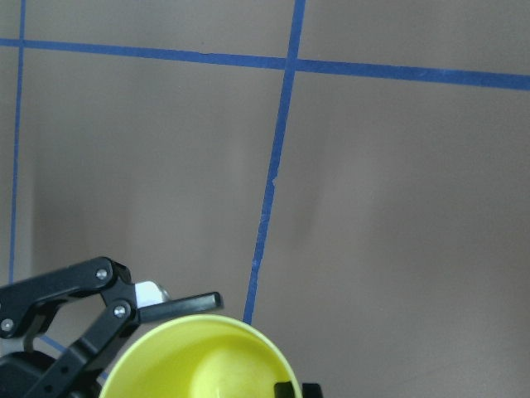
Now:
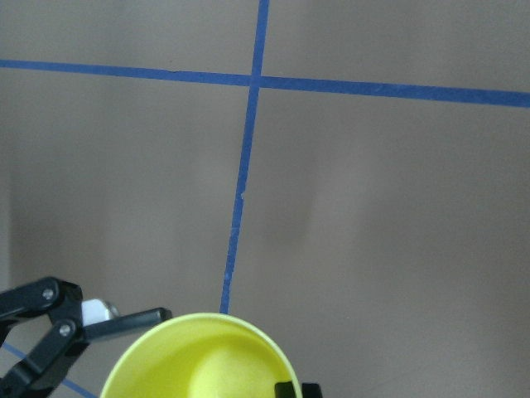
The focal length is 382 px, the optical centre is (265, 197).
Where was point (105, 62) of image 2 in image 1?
[135, 44]
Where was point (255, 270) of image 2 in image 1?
[284, 258]
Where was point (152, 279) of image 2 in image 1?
[178, 264]
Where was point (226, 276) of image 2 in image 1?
[254, 263]
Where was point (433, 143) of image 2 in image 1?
[479, 132]
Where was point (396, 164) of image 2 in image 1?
[438, 152]
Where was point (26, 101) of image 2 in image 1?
[52, 83]
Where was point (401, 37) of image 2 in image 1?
[449, 20]
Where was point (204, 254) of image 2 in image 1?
[231, 240]
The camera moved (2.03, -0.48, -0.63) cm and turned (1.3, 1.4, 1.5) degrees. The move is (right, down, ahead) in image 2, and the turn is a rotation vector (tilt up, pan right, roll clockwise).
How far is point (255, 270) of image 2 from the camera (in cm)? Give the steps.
Same point in image 1: (284, 258)
Lens distortion: small
Corrected for the turn = (284, 258) rotated by (-1.3, -1.4, -1.5) degrees = (276, 266)
Disparity in x = 276 − 255 = 21 px
Pixels from centre = 276 − 265 = 11 px
Depth = (focal length × move right − pixels from centre × move ahead) ÷ disparity = (382 × 2.03 − 11 × (-0.63)) ÷ 21 = (775.46 − (-6.93)) ÷ 21 = 782.39 ÷ 21 = 37.3 cm
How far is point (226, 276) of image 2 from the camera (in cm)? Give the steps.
Same point in image 1: (254, 263)
Lens distortion: small
Corrected for the turn = (254, 263) rotated by (-1.3, -1.4, -1.5) degrees = (246, 272)
Disparity in x = 246 − 226 = 20 px
Pixels from centre = 246 − 265 = -19 px
Depth = (focal length × move right − pixels from centre × move ahead) ÷ disparity = (382 × 2.03 − (-19) × (-0.63)) ÷ 20 = (775.46 − 11.97) ÷ 20 = 763.49 ÷ 20 = 38.2 cm
